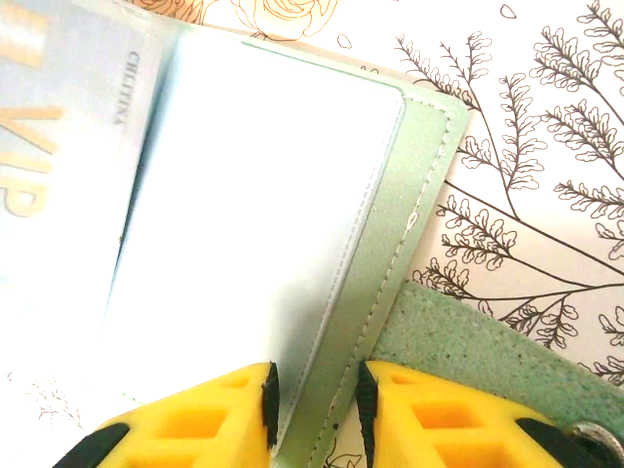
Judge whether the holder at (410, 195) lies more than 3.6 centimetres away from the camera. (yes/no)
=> yes
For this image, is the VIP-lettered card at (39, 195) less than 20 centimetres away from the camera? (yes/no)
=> yes
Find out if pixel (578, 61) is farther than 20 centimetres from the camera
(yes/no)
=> no
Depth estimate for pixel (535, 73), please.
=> 8.4 centimetres.
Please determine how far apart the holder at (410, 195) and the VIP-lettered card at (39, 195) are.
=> Straight line: 9.0 centimetres.
